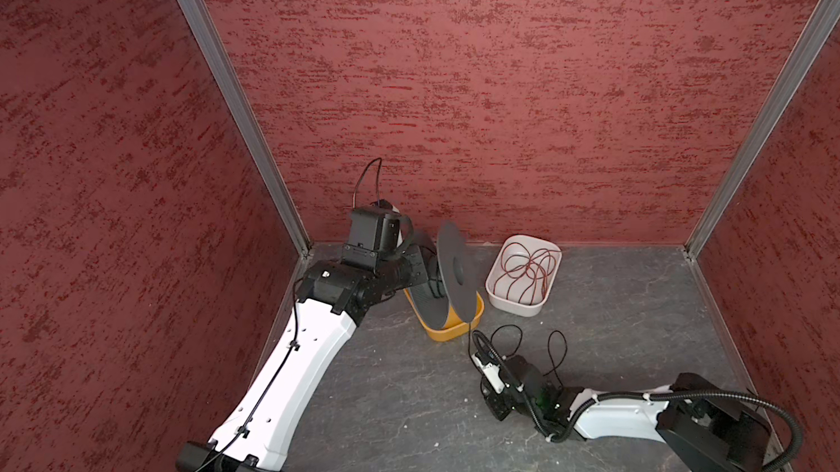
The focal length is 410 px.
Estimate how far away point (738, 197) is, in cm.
106.6
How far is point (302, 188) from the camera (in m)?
1.126
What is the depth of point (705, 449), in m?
0.462
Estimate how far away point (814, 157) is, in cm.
81.9
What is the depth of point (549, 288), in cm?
106.2
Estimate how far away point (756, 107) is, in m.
0.934
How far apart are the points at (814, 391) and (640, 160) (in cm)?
63.2
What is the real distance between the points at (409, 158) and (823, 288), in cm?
94.8
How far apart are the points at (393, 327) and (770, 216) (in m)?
0.947
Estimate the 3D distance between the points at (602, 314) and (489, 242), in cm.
40.7
